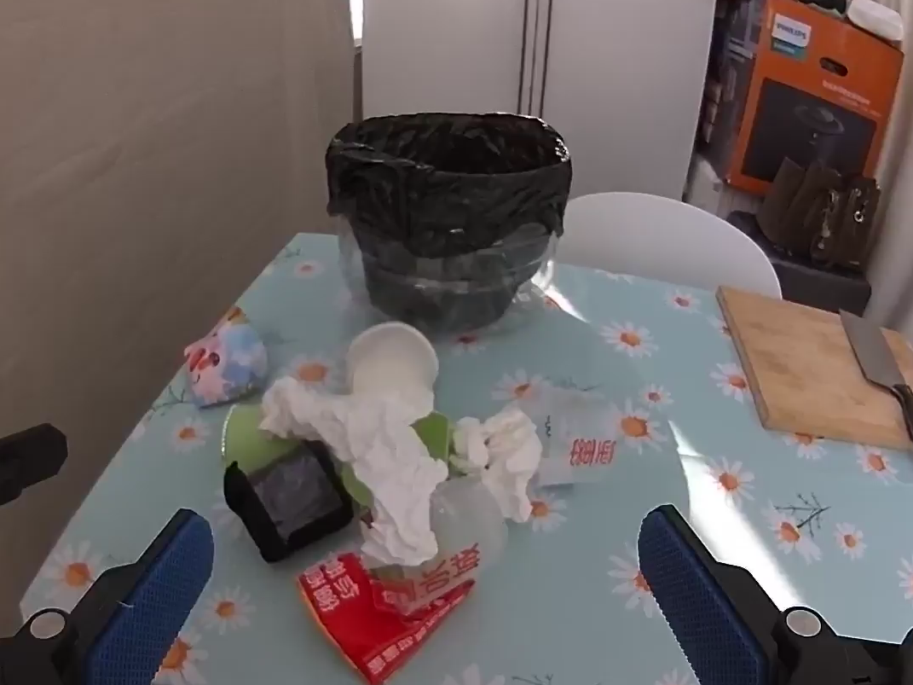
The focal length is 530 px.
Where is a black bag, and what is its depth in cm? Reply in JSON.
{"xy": [448, 200], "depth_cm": 41.4}
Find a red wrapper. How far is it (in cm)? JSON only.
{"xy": [388, 618], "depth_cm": 30.0}
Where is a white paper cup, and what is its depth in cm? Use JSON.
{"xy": [393, 358], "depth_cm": 39.3}
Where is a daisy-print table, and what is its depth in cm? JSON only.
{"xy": [827, 574], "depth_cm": 31.4}
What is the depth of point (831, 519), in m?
0.354
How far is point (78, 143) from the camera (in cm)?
50.4
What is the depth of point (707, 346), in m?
0.543
